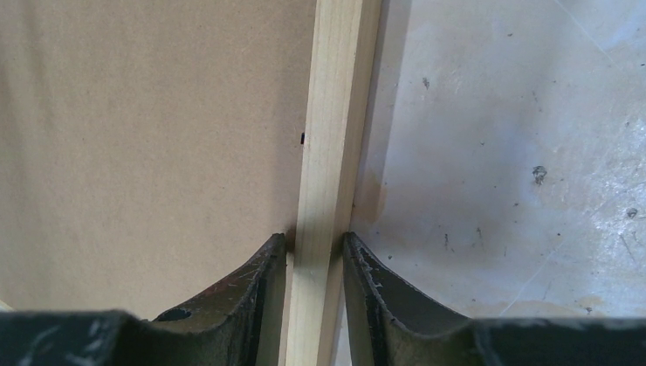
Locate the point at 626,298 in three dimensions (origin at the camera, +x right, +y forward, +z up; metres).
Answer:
(0.090, 0.110, -0.034)

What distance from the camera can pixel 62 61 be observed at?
0.195 meters

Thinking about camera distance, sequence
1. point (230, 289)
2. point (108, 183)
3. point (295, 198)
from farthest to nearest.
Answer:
point (108, 183), point (295, 198), point (230, 289)

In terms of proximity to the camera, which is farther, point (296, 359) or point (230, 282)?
point (296, 359)

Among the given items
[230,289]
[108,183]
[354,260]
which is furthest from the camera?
[108,183]

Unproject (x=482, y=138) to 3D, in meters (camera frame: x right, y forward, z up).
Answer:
(0.050, 0.117, 0.014)

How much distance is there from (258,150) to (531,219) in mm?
102

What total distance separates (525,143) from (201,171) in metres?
0.128

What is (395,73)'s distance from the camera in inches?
4.91

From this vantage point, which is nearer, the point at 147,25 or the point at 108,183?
the point at 147,25

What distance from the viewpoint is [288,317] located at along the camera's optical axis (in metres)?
0.175

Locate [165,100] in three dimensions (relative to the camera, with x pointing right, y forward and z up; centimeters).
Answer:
(-7.2, 17.2, 3.7)

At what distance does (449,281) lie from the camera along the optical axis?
0.135 meters

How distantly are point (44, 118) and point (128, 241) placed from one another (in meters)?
0.087

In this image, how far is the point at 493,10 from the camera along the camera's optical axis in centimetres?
10.7

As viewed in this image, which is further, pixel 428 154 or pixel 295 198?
pixel 295 198

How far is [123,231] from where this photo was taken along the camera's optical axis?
204 mm

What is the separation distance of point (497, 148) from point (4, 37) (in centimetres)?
26.0

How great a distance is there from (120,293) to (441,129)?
205mm

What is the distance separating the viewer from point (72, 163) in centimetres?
21.0

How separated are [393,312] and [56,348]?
0.059m

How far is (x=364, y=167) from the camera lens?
0.455 ft

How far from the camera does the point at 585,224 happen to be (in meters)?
0.110
